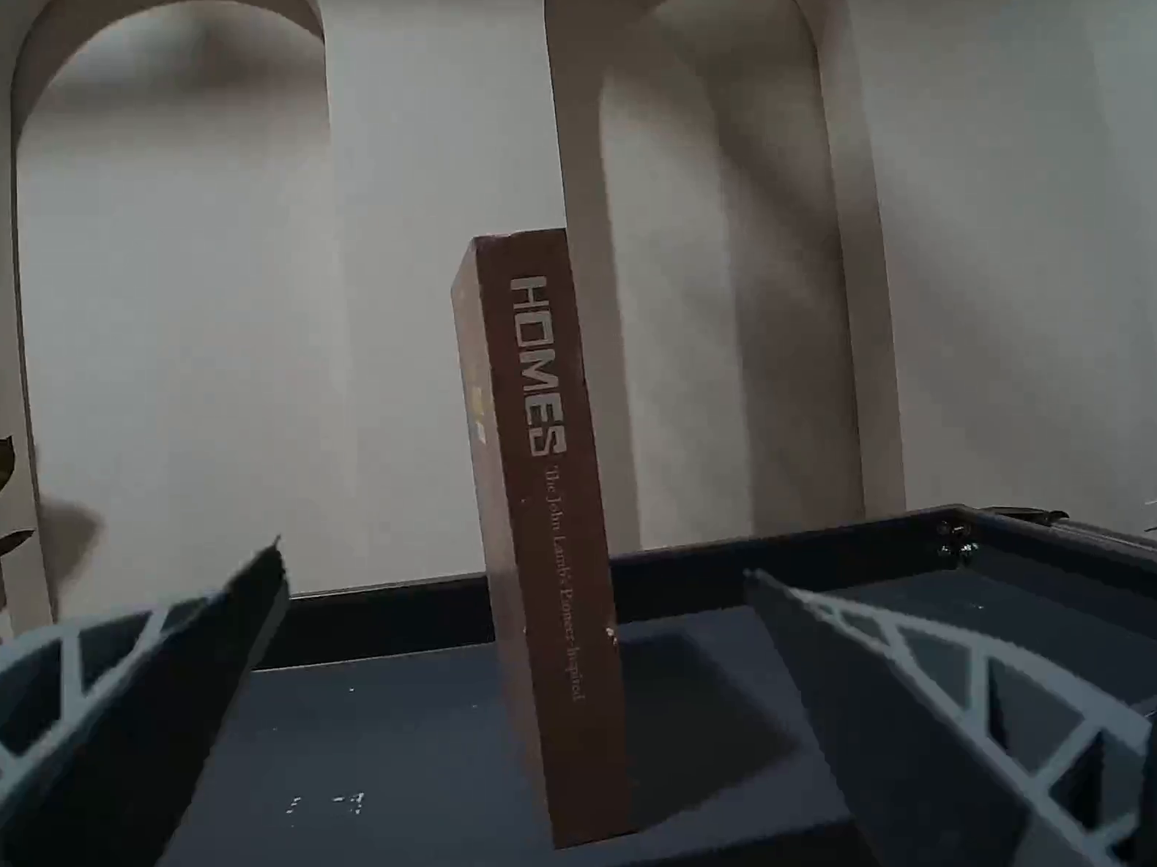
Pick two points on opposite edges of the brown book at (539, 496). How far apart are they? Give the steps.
True size ≈ 26.9 cm
Edge pixels: (505, 235), (584, 841)
Size in the image = sqrt((584 - 505)^2 + (841 - 235)^2) = 611 px
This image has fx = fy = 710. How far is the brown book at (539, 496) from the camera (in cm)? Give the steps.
Distance from the camera = focal length * true size / size in the image = 710 * 26.9 / 611 = 31.3 cm
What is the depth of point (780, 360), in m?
1.852
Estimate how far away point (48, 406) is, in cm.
159.1
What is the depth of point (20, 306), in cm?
157.8
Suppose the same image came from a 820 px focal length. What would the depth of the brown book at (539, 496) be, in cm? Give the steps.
Distance from the camera = focal length * true size / size in the image = 820 * 26.9 / 611 = 36.1 cm
